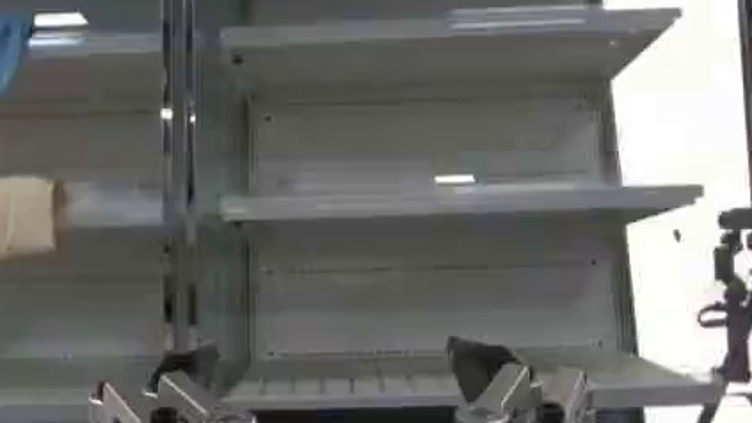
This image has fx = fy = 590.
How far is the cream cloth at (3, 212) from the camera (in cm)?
113.6
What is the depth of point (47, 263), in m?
1.473
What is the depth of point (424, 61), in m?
1.265
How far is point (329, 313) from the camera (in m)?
1.454
